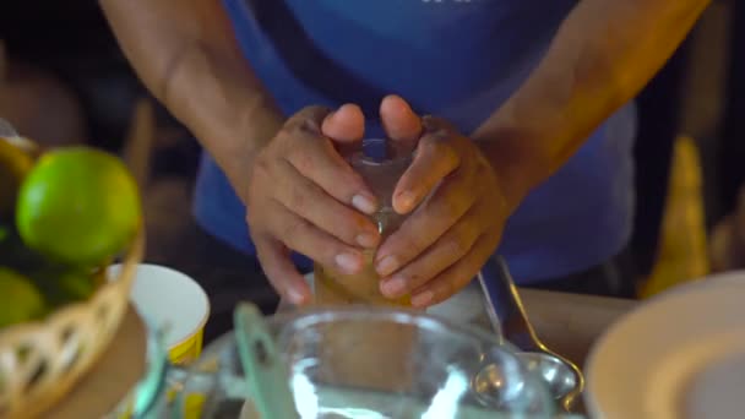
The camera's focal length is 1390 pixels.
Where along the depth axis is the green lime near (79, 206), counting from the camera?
Maybe 70.2 cm.
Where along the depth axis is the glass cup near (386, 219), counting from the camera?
Maybe 99.2 cm.
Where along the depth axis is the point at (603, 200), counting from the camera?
Maybe 127.9 cm.
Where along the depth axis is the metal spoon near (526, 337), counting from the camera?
Maybe 92.1 cm.
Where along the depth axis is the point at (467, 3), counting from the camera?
Maybe 117.3 cm.
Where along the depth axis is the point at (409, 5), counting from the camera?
Maybe 117.5 cm.
